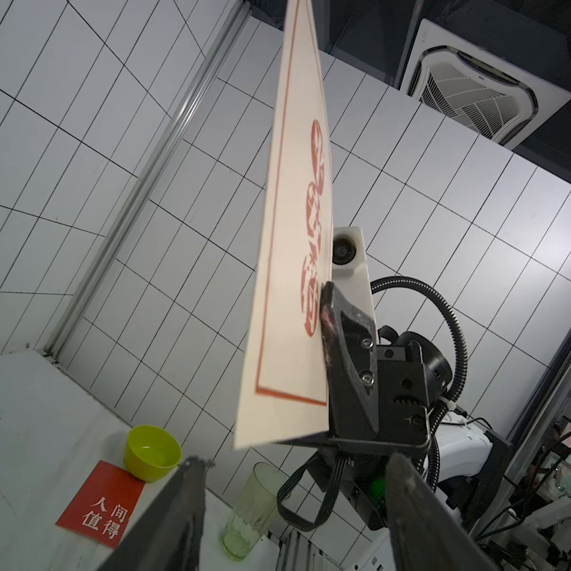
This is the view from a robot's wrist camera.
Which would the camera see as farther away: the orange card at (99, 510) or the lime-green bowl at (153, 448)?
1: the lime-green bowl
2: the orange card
1
